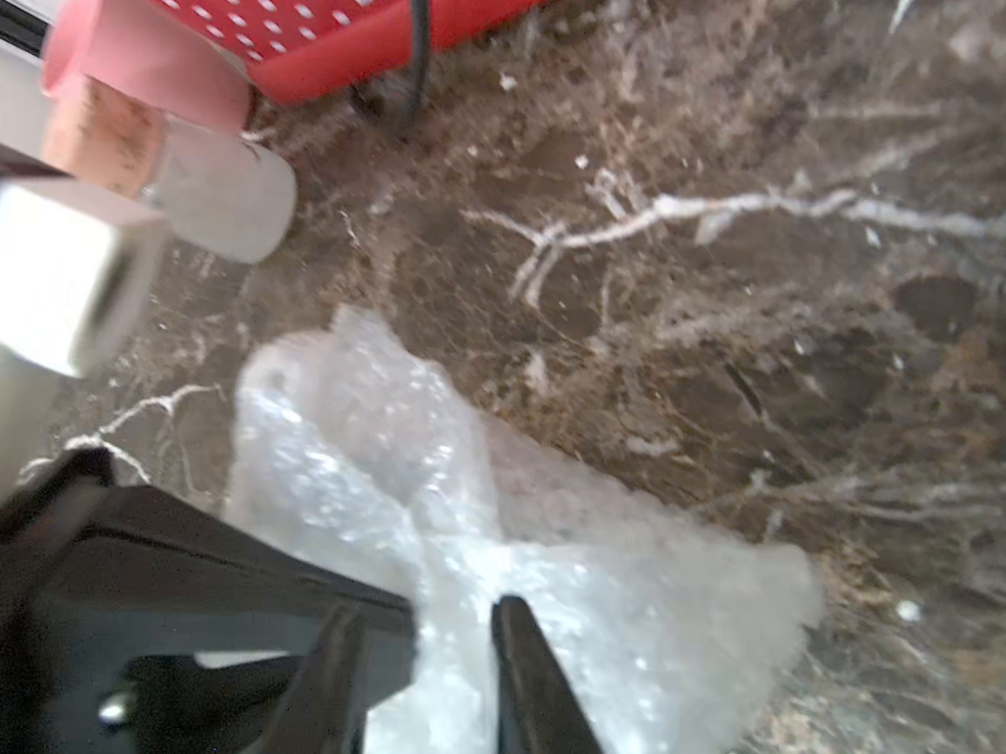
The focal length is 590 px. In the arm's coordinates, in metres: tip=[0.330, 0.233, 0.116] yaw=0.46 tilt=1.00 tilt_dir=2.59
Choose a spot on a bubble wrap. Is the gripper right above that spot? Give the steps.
Bubble wrap: pixel (385, 483)
Going straight down, the gripper lands at: (556, 603)
Error right in the picture ~ -0.035 m
Error up in the picture ~ 0.023 m
Picture right, in the arm's axes = (cos(yaw), sin(yaw)) = (cos(0.46), sin(0.46)) = (0.896, 0.444)
Picture up, in the arm's axes = (-sin(yaw), cos(yaw)) = (-0.444, 0.896)
Move = error right * picture right + error up * picture up = -0.035 * (0.896, 0.444) + 0.023 * (-0.444, 0.896) = (-0.042, 0.005) m
New position = tip + move = (0.330, 0.233) + (-0.042, 0.005) = (0.288, 0.238) m
Length of the move = sqrt((-0.042)**2 + 0.005**2) = 0.042 m
Lined up (within 0.02 m)? 0.042 >= 0.02, so no
